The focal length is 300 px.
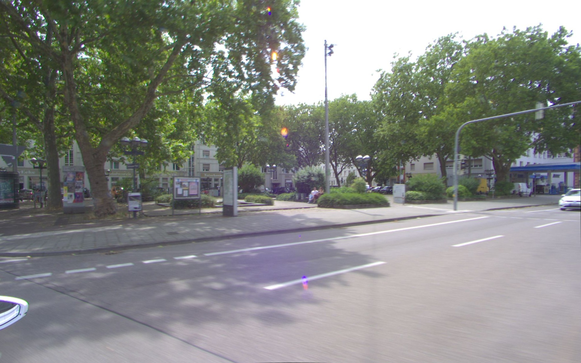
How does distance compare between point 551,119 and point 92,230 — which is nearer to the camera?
point 92,230

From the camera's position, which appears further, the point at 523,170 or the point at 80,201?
the point at 523,170

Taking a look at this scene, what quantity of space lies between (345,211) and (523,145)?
24802mm

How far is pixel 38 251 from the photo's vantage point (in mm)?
7420

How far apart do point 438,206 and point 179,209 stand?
63.0ft

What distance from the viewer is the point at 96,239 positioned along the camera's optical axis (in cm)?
893

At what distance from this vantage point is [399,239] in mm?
9618

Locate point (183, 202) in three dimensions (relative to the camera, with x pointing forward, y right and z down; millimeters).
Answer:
(19092, -6876, 980)

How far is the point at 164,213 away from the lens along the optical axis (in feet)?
54.2

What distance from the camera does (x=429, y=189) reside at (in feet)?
83.8

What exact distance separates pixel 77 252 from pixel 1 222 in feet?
32.4

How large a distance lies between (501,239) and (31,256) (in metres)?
12.9

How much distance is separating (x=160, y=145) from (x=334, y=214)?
46.1ft

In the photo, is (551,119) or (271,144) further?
(271,144)

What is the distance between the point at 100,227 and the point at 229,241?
5.79 metres

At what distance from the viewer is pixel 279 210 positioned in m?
19.4

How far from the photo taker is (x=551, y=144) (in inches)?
1361

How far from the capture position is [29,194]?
35092mm

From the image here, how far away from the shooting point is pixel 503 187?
36.3 metres

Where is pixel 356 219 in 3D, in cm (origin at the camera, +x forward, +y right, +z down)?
(1435, 318, 151)

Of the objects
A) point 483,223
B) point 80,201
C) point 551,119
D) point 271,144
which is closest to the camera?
point 483,223

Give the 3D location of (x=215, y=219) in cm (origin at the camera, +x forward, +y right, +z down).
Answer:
(1364, -348, 143)

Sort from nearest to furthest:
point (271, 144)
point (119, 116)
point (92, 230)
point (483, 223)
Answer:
point (92, 230), point (483, 223), point (119, 116), point (271, 144)
